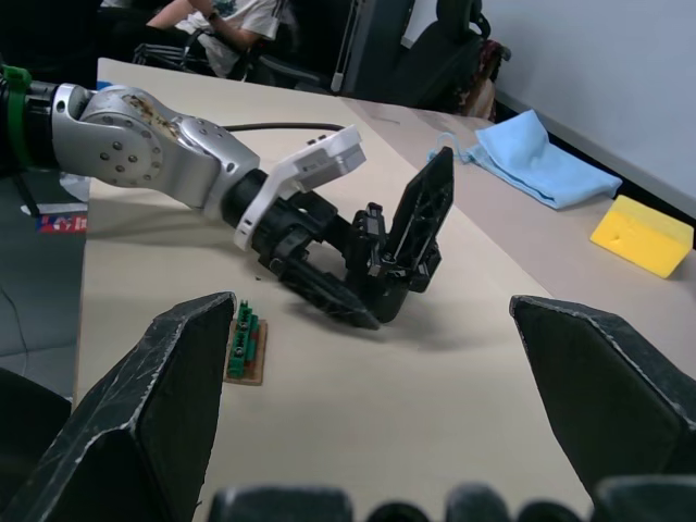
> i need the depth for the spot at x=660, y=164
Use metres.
0.815 metres
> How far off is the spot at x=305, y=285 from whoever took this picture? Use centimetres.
28.9 centimetres
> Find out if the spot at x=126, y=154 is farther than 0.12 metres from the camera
yes
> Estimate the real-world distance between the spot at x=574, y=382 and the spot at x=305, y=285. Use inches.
8.7 inches
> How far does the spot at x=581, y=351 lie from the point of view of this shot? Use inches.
3.0 inches
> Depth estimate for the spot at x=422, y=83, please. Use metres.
0.936 metres
